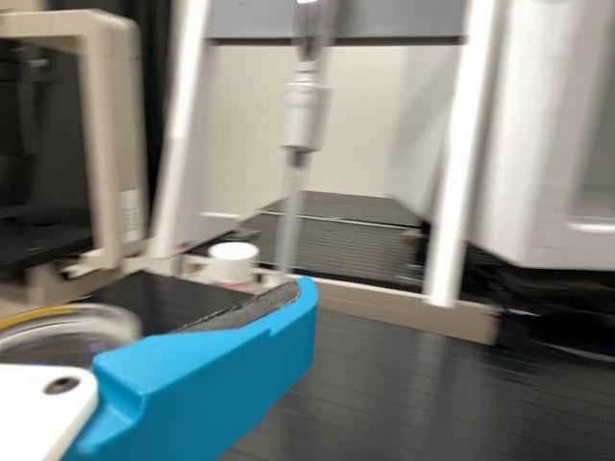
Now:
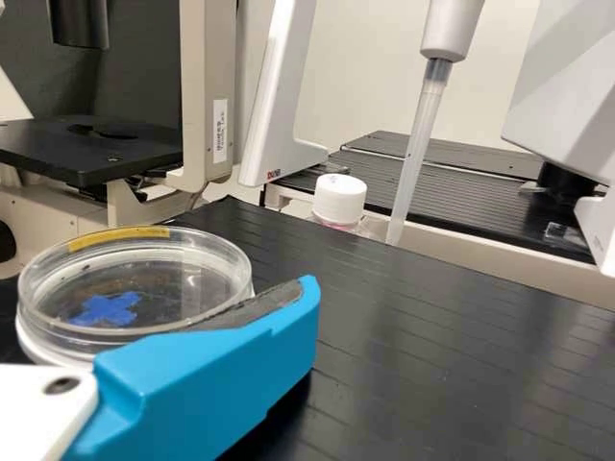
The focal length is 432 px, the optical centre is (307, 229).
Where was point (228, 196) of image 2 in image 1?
[138, 270]
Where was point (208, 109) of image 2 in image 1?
[114, 199]
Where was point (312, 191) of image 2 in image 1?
hidden
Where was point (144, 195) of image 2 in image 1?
[68, 274]
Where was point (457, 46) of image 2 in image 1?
[306, 142]
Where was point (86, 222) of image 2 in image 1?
[12, 304]
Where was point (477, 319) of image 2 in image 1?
[322, 350]
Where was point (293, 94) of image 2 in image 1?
[195, 178]
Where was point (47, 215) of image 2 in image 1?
out of view
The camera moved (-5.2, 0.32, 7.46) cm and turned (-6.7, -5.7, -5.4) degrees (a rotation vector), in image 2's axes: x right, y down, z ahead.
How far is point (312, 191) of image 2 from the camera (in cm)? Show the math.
In image 1: hidden, so can't triangulate
Depth by eye ≈ 39.5 cm
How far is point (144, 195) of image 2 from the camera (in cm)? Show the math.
In image 1: (68, 274)
Lens distortion: small
Corrected for the turn = (68, 274) rotated by (6.7, 5.7, 5.4) degrees = (121, 203)
Disparity in x = 121 − 144 = -23 px
Pixels from centre = 121 − 307 = -186 px
Depth = (focal length × move right − pixels from centre × move ahead) / disparity = (432 × (-5.2) − (-186) × 7.46) / (-23) = (-2246.4 − (-1387.56)) / (-23) = -858.84 / (-23) = 37.3 cm
